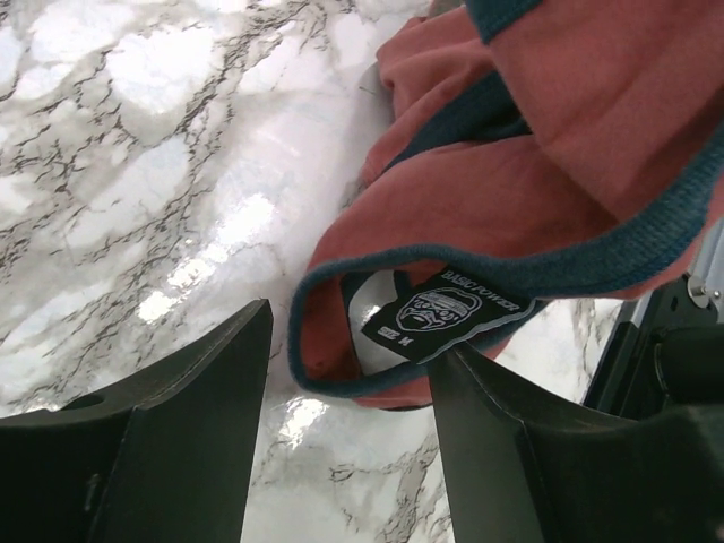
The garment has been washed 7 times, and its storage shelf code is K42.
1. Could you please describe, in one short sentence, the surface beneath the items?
It is a shiny, white marble-patterned surface with grey veins.
2. Of the spot at (180, 398) and the black label at (441, 310), which lies nearer to the camera? Answer in a sentence.
Of the spot at (180, 398) and the black label at (441, 310), the lower depth value goes to the spot at (180, 398).
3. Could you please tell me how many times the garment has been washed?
7 times
4. how far is it the black label at (441, 310) to the spot at (446, 439)
No need to be exact. Answer in a sentence.
The real-world distance between the black label at (441, 310) and the spot at (446, 439) is approximately 4 cm.
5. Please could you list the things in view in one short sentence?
There is a reddish garment with dark blue-grey trim and a label, black gripper fingers, and some dark equipment on a marble-patterned surface.
6. Estimate the true distance between the spot at (292, 80) and the spot at (8, 376). No need to be exact. Answer in a sentence.
The distance of the spot at (292, 80) from the spot at (8, 376) is about 21 cm.
7. How far into the scene is the spot at (570, 61), counting from the camera? No need to be exact. Answer in a sentence.
From where the picture was taken, the spot at (570, 61) is about 10 cm away.
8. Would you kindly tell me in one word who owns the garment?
Unknown
